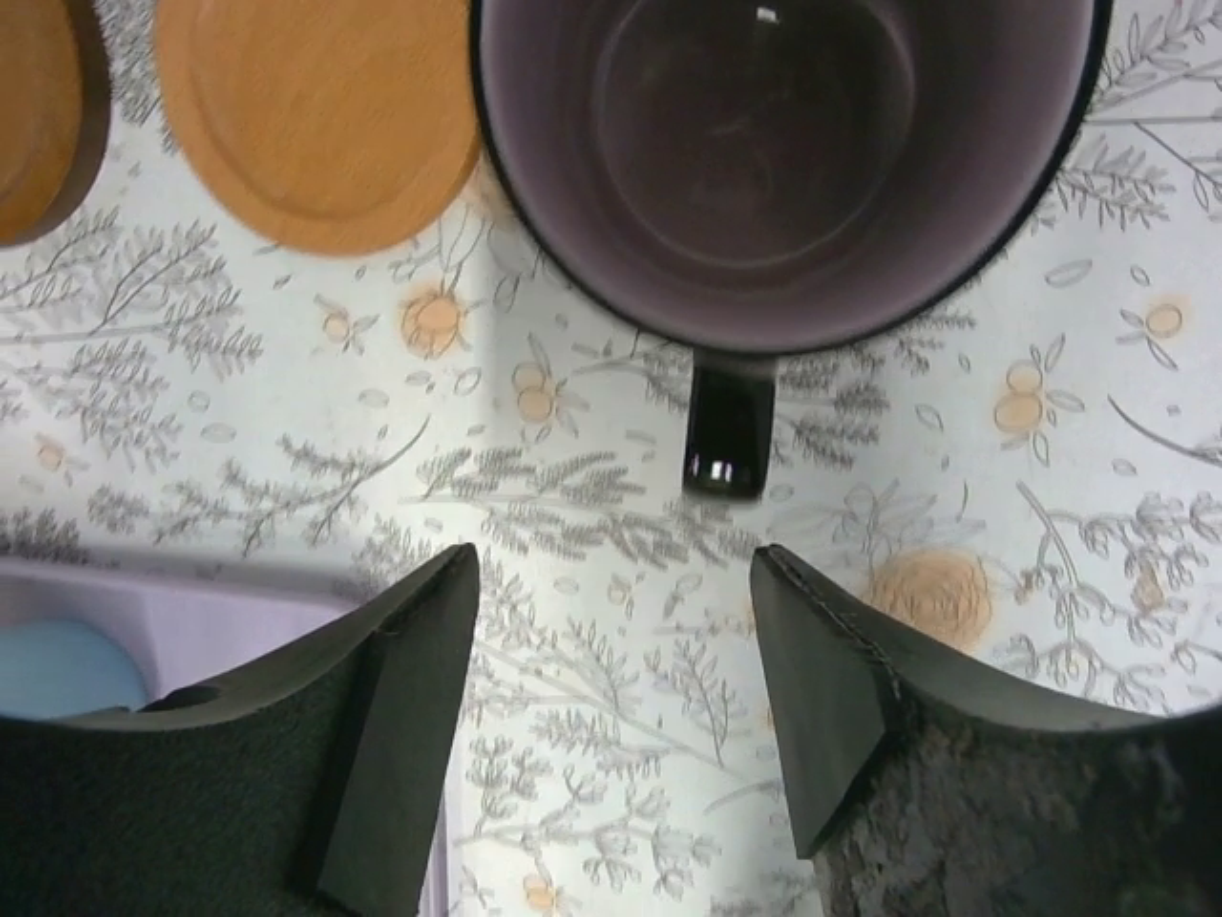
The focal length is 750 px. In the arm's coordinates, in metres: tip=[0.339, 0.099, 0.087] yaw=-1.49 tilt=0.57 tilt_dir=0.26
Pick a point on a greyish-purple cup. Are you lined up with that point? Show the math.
Greyish-purple cup: at (760, 176)
Spot straight below the gripper: (648, 445)
Error right in the image ≈ 0.029 m
Error up in the image ≈ 0.075 m
Image right, in the arm's axes = (cos(yaw), sin(yaw)) = (cos(-1.49), sin(-1.49)) = (0.081, -0.997)
Image up, in the arm's axes = (-sin(yaw), cos(yaw)) = (0.997, 0.081)
Move = error right * image right + error up * image up = 0.029 * (0.081, -0.997) + 0.075 * (0.997, 0.081) = (0.077, -0.023) m
Goal = tip + move = (0.339, 0.099) + (0.077, -0.023) = (0.416, 0.076) m
Distance to move = sqrt(0.077^2 + (-0.023)^2) = 0.080 m
Lined up (within 0.02 m)? 0.080 >= 0.02, so no
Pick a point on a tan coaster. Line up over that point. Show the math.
Tan coaster: at (319, 113)
Spot straight below the gripper: (648, 445)
Error right in the image ≈ -0.088 m
Error up in the image ≈ 0.092 m
Image right, in the arm's axes = (cos(yaw), sin(yaw)) = (cos(-1.49), sin(-1.49)) = (0.081, -0.997)
Image up, in the arm's axes = (-sin(yaw), cos(yaw)) = (0.997, 0.081)
Move = error right * image right + error up * image up = -0.088 * (0.081, -0.997) + 0.092 * (0.997, 0.081) = (0.085, 0.095) m
Goal = tip + move = (0.339, 0.099) + (0.085, 0.095) = (0.424, 0.194) m
Distance to move = sqrt(0.085^2 + 0.095^2) = 0.127 m
Lined up before moving (within 0.02 m)? 0.127 >= 0.02, so no
